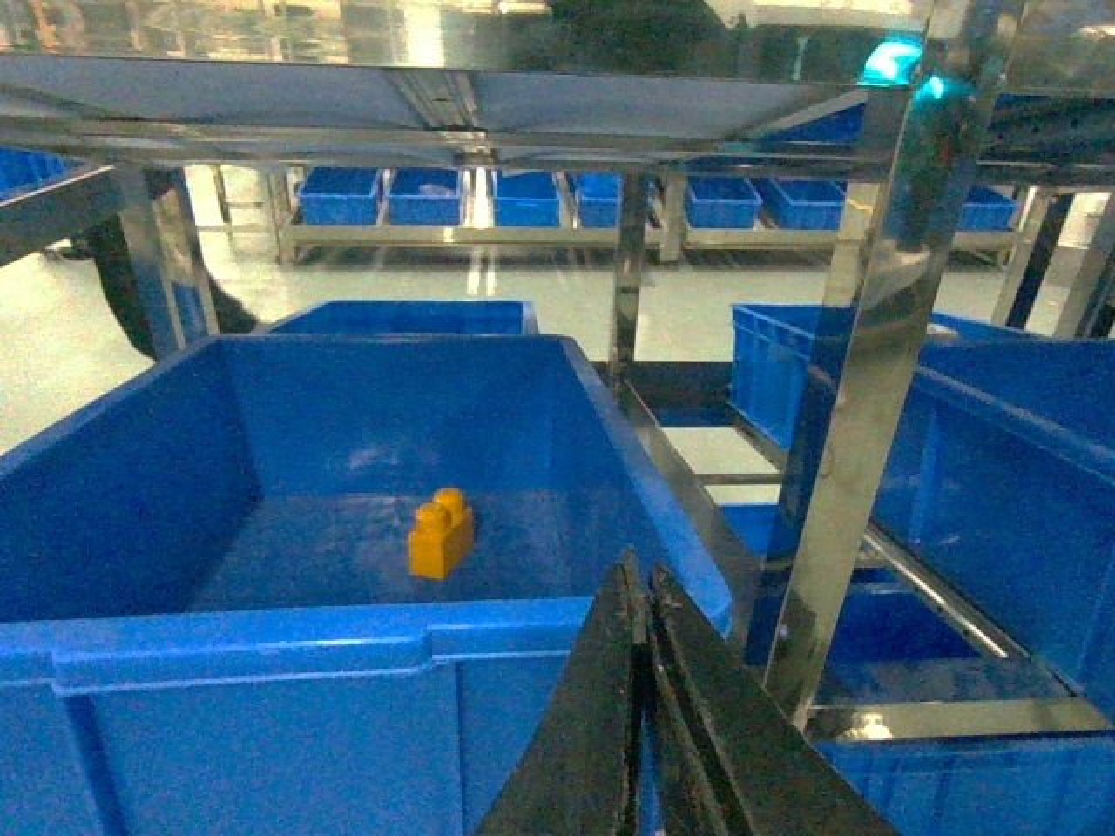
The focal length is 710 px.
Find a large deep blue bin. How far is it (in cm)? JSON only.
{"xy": [358, 317], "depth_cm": 110.5}
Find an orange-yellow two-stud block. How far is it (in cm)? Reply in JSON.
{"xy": [443, 535], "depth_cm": 57.0}
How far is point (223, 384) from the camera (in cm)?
65.3
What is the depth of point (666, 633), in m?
0.084
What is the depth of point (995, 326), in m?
0.967
